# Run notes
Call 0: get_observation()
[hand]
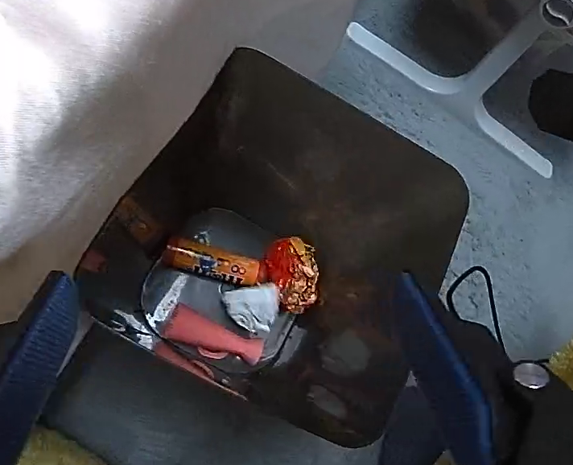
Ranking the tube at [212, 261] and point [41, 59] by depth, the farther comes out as the tube at [212, 261].
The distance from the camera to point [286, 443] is 47.8 centimeters.
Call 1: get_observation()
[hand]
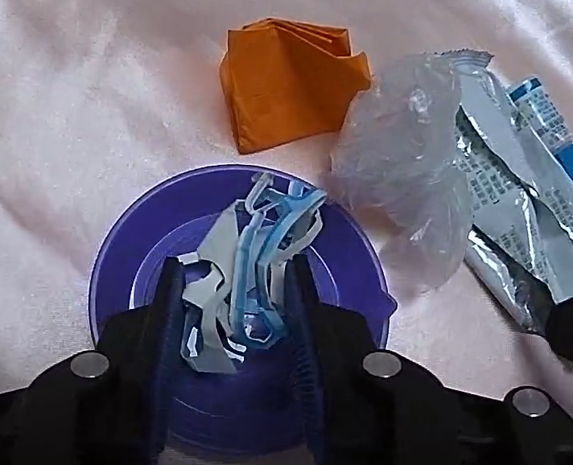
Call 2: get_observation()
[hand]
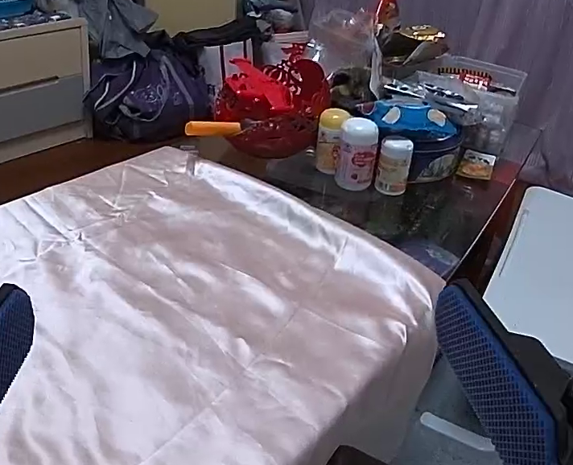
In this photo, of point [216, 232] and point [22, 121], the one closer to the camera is point [216, 232].
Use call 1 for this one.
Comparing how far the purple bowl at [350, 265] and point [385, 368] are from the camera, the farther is the purple bowl at [350, 265].
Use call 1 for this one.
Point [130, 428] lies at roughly 6.9 centimeters from the camera.
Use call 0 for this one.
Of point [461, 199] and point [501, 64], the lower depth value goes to point [461, 199].
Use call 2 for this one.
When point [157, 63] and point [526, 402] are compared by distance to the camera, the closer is point [526, 402].
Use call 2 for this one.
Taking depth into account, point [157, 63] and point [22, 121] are 59.0 centimeters apart.
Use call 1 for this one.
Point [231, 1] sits 17.4 centimeters from the camera.
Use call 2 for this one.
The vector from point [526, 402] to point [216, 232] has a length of 57.8 centimeters.
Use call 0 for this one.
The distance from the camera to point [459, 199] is 32.5 centimeters.
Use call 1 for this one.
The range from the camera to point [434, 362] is 14.3 centimeters.
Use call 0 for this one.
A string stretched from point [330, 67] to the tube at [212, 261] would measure 29.5 centimeters.
